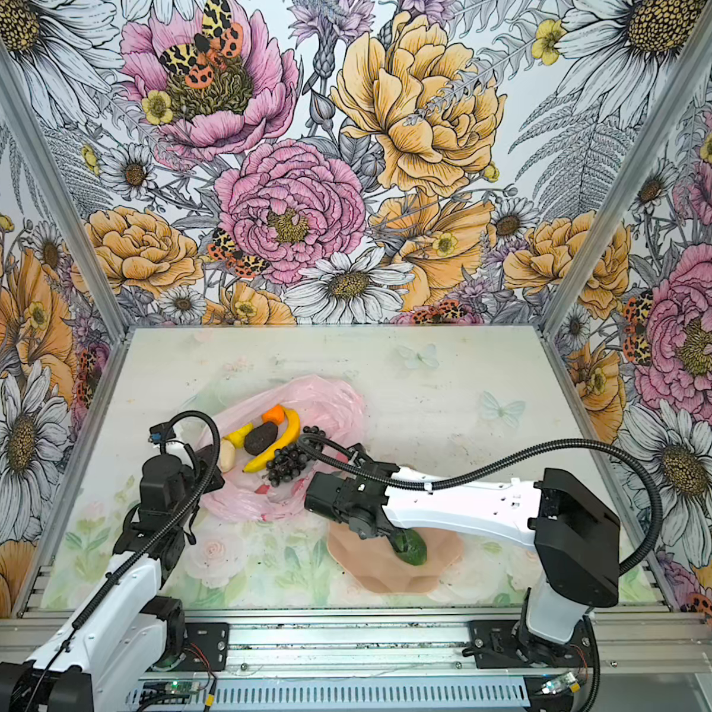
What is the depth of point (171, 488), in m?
0.659
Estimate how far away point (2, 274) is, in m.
0.811
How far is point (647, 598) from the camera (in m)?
0.811
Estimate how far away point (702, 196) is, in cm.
78.5
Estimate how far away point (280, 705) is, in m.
0.710
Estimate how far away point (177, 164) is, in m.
0.935
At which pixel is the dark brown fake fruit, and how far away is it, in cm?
(257, 438), 95.6 cm
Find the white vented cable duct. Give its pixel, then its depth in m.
(225, 692), 0.718 m
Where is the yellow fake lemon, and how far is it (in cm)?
(238, 437), 95.7 cm
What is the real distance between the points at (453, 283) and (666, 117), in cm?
51.0
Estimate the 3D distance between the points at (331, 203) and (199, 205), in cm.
29.5
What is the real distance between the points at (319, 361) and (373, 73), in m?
0.633
